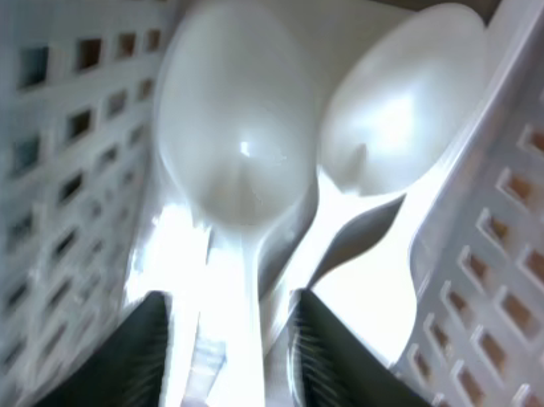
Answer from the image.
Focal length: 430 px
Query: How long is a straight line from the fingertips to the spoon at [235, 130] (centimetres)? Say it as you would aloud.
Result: Six centimetres
